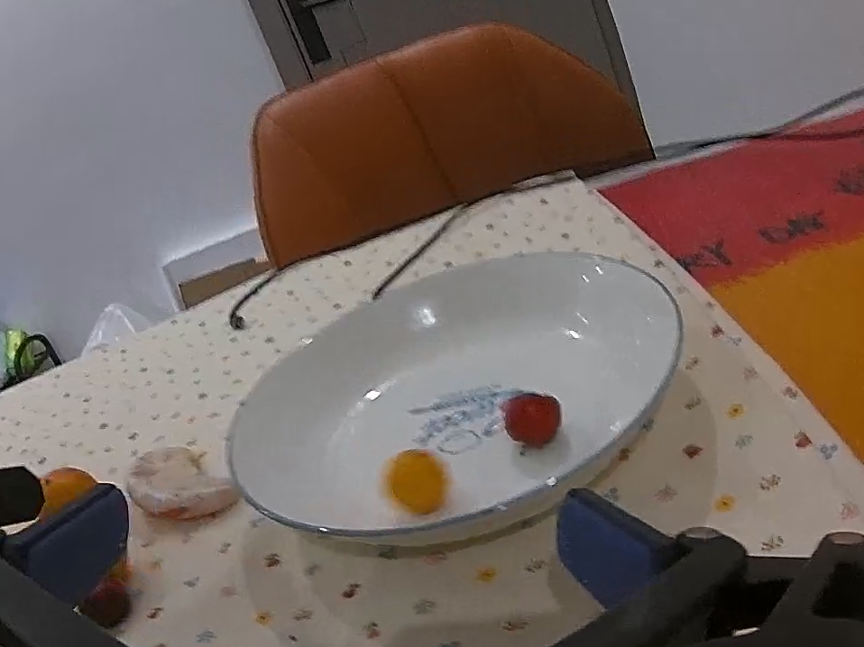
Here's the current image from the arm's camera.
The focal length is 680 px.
Please check if the small orange fruit @ (418, 481)'s width goes beyond 5 cm. True or false?
false
Which is farther out, the small red fruit @ (533, 416) or the white plate?
the white plate
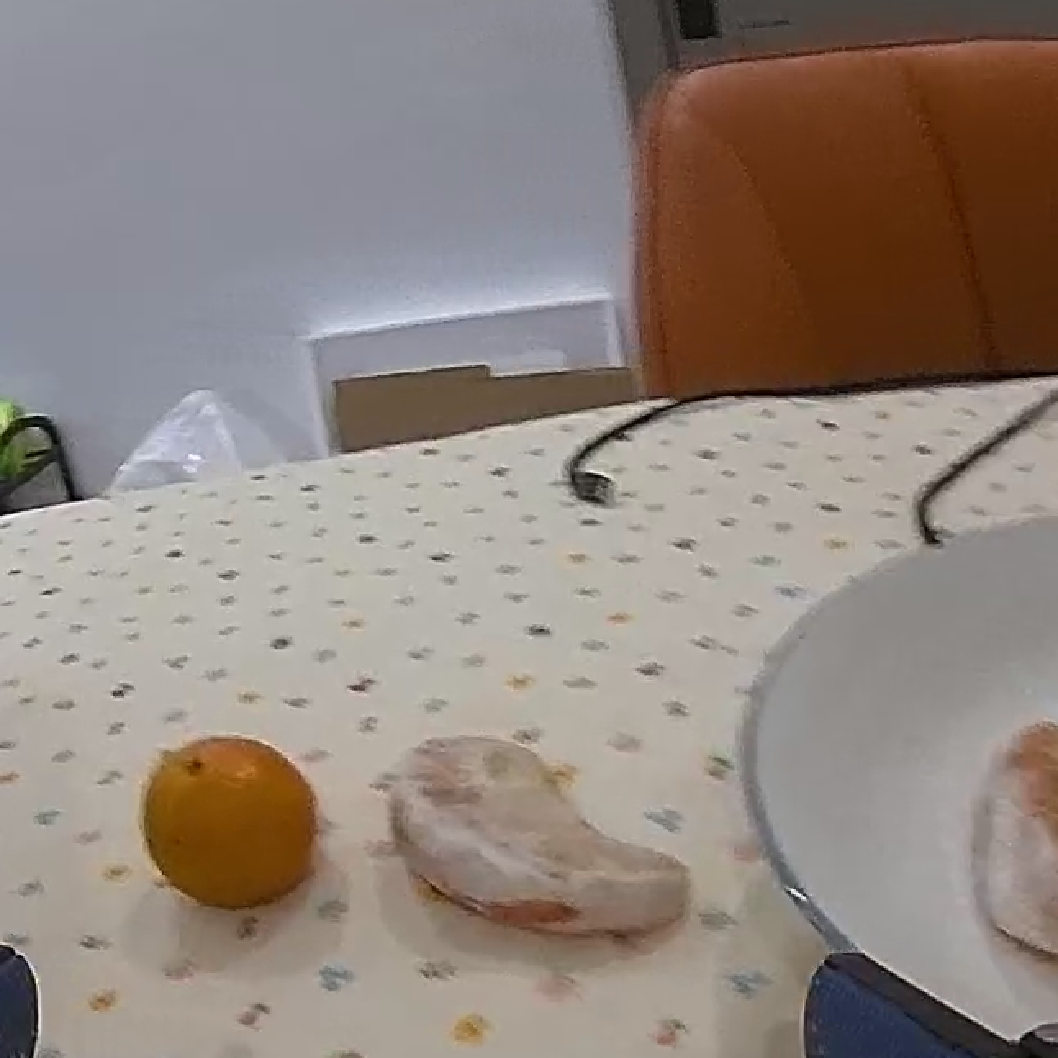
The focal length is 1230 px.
Please check if the large orange @ (230, 814)'s width goes beyond 3 cm. True or false?
true
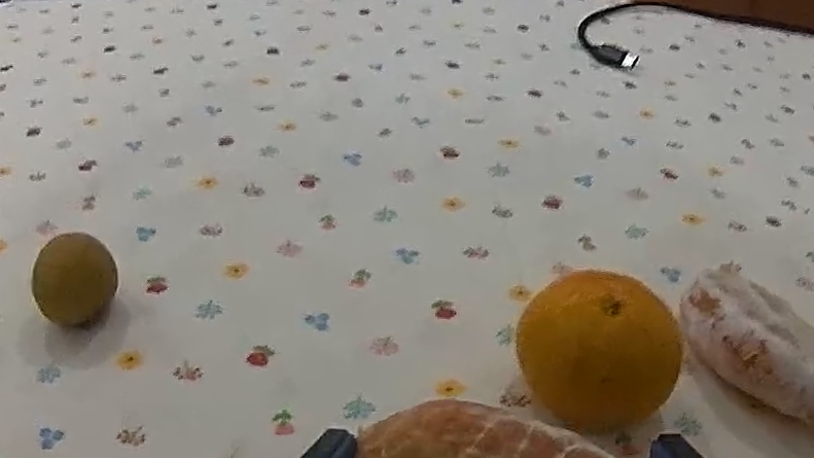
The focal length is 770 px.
Please check if the whole orange @ (599, 344)'s width goes beyond 2 cm. True or false?
true
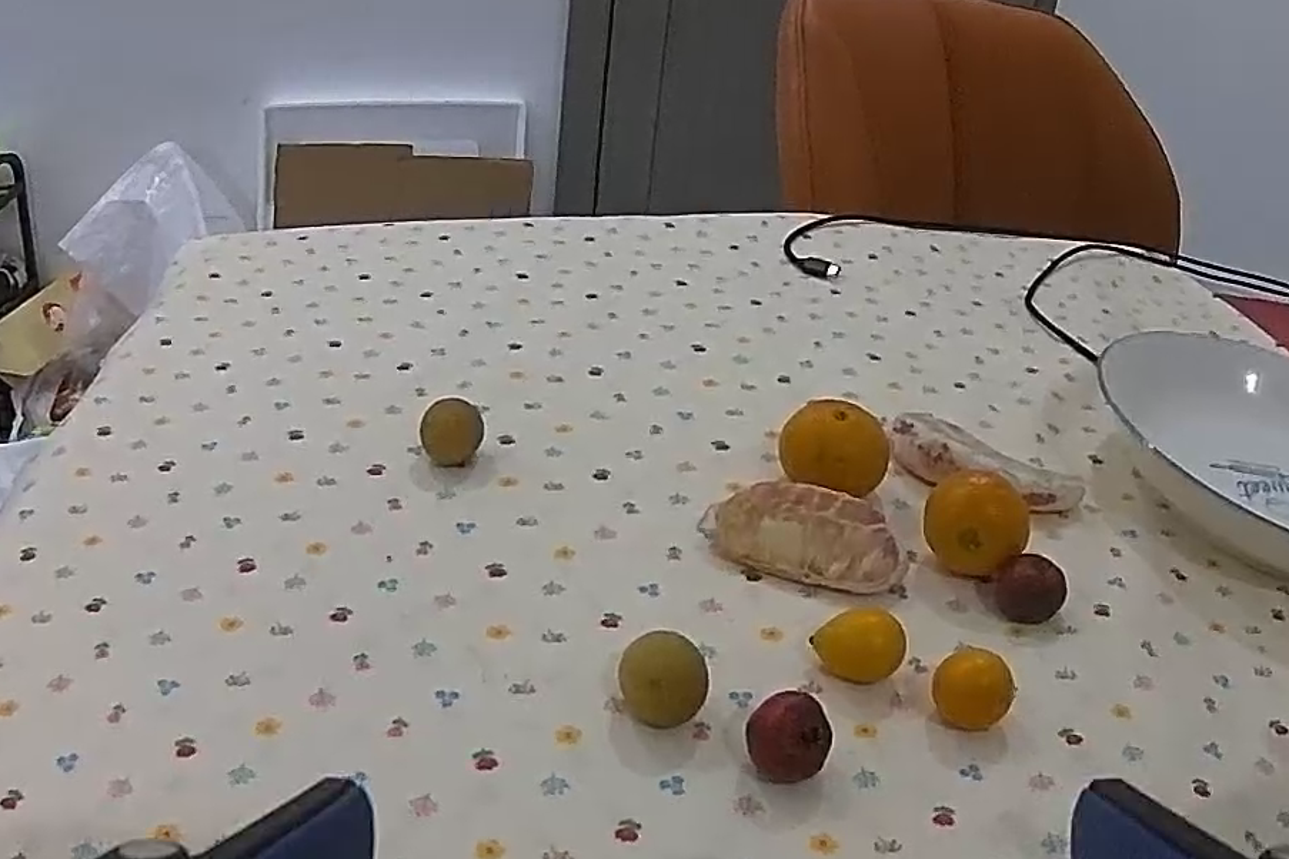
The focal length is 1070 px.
Please check if the brownish-green round fruit @ (664, 675)'s width goes beyond 1 cm. True or false?
true
